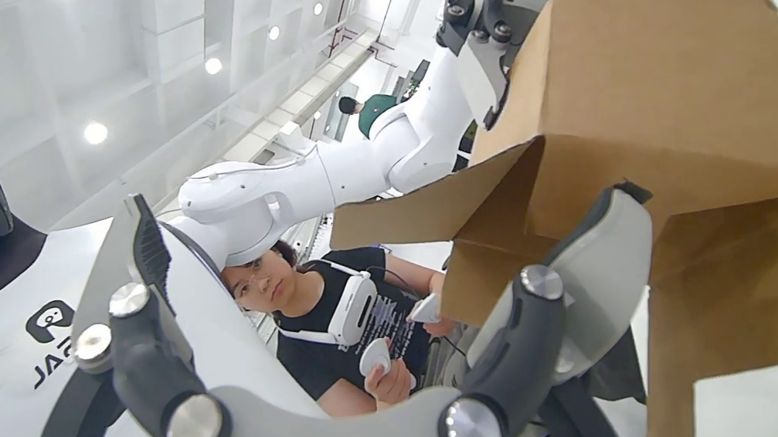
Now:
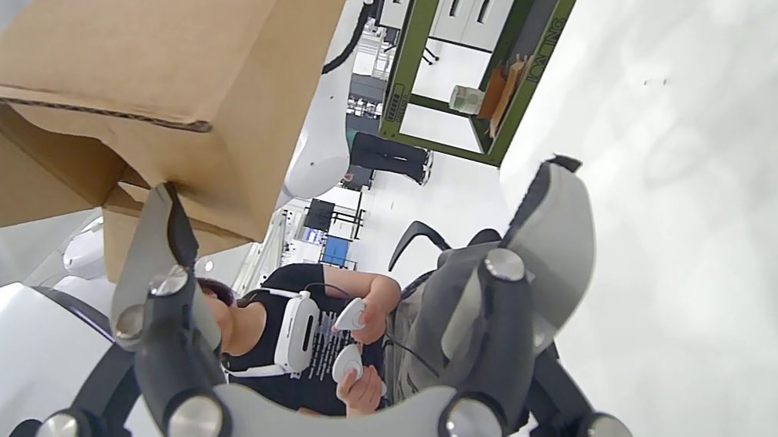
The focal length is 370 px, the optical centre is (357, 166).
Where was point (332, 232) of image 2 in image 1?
hidden
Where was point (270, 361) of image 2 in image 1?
[324, 329]
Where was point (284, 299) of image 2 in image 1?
[345, 275]
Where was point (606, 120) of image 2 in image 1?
hidden
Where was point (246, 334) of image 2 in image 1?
[303, 298]
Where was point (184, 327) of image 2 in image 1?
on the gripper
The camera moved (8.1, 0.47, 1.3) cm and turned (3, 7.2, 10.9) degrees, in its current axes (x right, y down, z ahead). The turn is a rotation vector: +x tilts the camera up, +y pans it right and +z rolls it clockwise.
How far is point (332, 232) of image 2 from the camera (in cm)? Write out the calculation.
In image 1: hidden, so can't triangulate
Depth: about 537.6 cm
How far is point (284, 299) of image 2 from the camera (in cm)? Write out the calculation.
In image 1: (345, 275)
Lens distortion: small
Corrected for the turn = (345, 275) rotated by (-3, -7.2, -10.9) degrees = (321, 302)
Shift in x = 321 - 284 = 37 px
Pixels from centre = 321 - 357 = -36 px
Depth = (focal length * move right - pixels from centre * move ahead) / shift = (370 * 8.1 - (-36) * 1.3) / 37 = (2997 - (-46.8)) / 37 = 3043.8 / 37 = 82.3 cm
